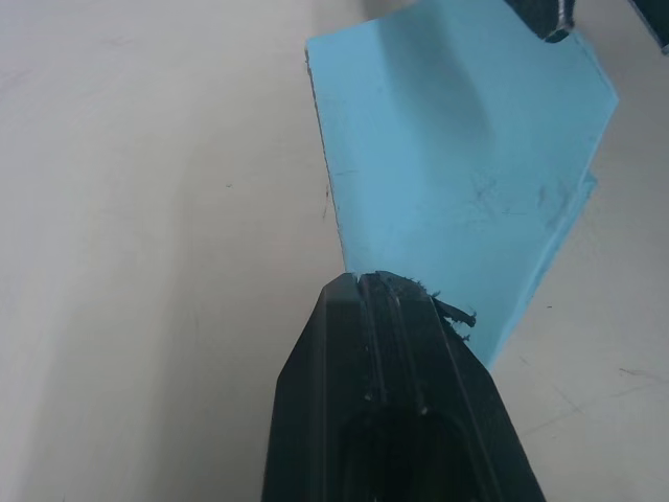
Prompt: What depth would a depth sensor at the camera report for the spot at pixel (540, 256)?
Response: 9.6 centimeters

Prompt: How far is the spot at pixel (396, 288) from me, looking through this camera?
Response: 7.7 centimeters

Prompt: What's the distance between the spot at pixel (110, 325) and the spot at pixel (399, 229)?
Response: 8.0 centimeters

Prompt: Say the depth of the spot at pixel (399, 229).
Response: 10.4 centimeters

